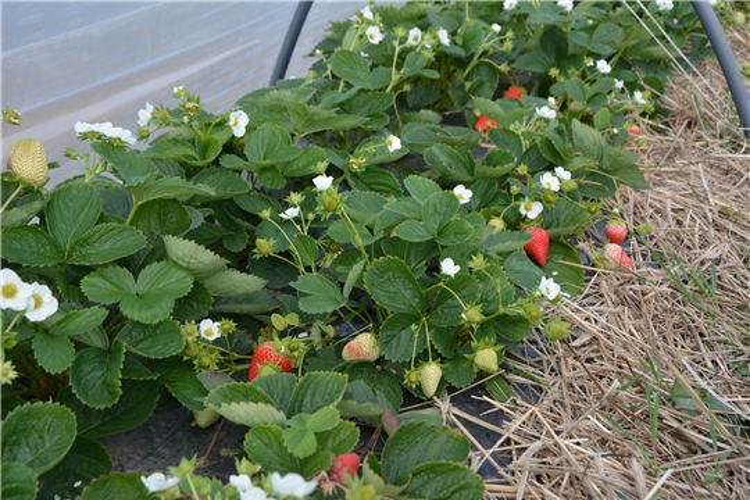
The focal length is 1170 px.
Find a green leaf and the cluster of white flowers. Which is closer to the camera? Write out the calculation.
Green leaf: pixel (117, 413), depth ≈ 82.0 cm
Cluster of white flowers: pixel (104, 131), depth ≈ 92.2 cm
Comparison: 82.0 < 92.2
Closer: green leaf
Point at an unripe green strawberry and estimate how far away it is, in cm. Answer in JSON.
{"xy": [28, 161], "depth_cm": 83.5}
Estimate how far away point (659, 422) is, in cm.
86.1
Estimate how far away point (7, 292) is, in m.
0.747
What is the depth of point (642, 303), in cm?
100.5
